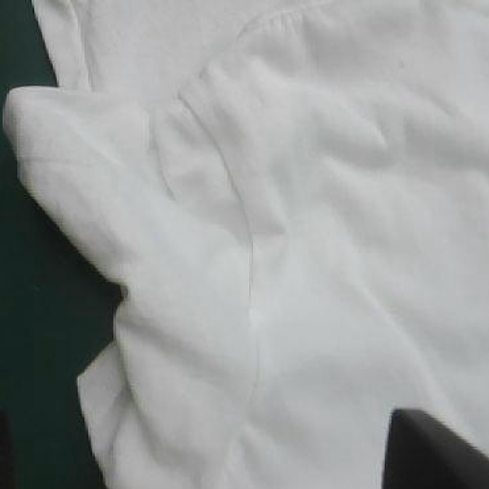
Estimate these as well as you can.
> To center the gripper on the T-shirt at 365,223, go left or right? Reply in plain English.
To bring the tool in line with the T-shirt at 365,223, nudge it right.
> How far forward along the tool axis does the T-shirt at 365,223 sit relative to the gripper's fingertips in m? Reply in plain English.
Along where the gripper points, the separation between its tips and the T-shirt at 365,223 is 0.162 m.
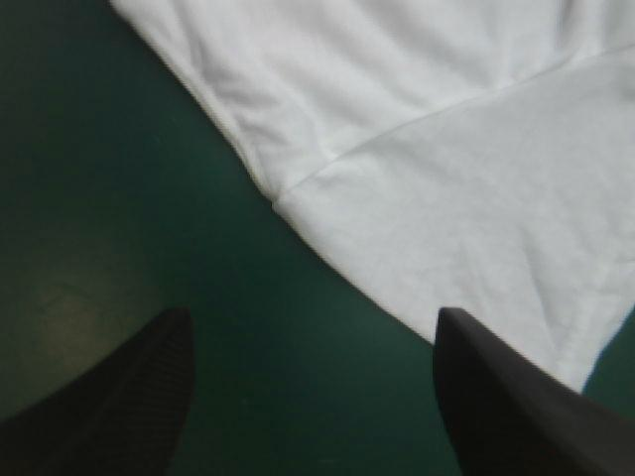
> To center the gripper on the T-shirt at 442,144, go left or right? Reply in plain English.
To bring the tool in line with the T-shirt at 442,144, nudge it right.
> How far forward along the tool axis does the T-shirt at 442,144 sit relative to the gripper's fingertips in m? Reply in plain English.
Along where the gripper points, the separation between its tips and the T-shirt at 442,144 is 0.137 m.
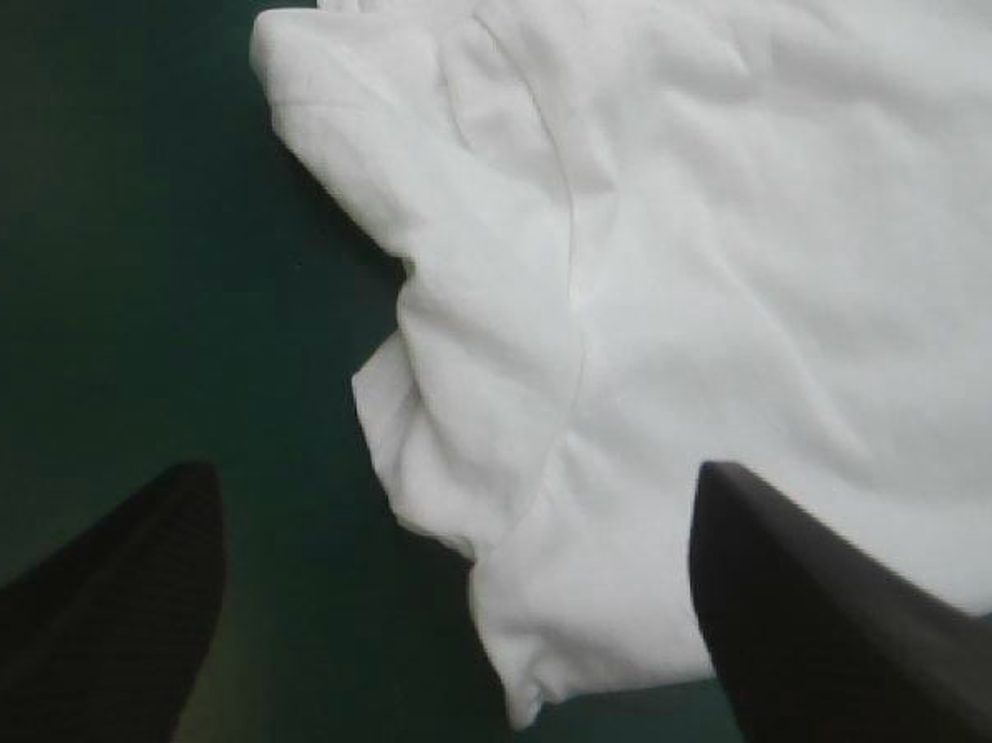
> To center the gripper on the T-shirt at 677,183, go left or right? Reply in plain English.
To bring the tool in line with the T-shirt at 677,183, nudge it right.
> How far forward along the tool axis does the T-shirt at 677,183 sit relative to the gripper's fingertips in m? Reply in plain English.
Along where the gripper points, the separation between its tips and the T-shirt at 677,183 is 0.157 m.
